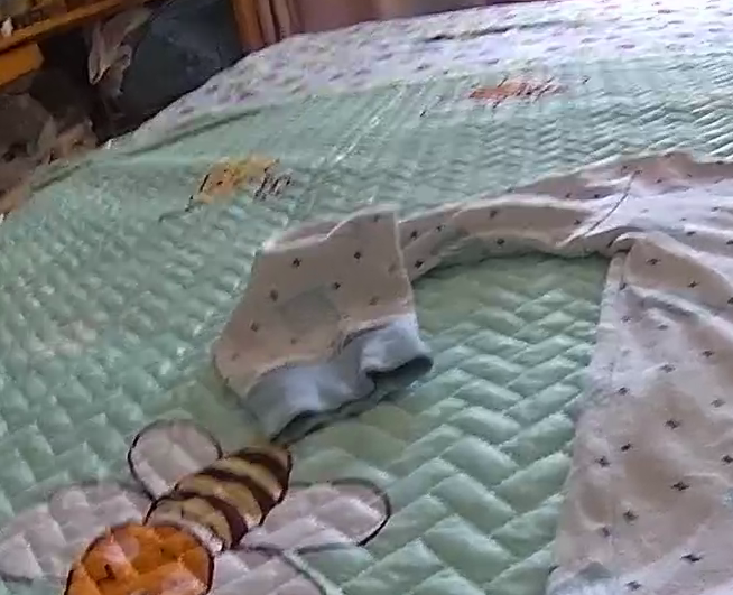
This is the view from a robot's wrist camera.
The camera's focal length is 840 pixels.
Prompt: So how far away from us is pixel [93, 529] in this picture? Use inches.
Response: Depth: 11.9 in.

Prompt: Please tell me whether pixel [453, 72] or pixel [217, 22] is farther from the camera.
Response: It's pixel [217, 22].

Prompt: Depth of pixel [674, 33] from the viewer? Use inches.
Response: Maybe 42.8 in.

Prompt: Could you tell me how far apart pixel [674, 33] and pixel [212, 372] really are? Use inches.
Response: Around 37.0 in.

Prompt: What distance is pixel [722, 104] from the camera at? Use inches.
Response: Roughly 25.5 in.

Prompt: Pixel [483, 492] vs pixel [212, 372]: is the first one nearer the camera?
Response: Yes

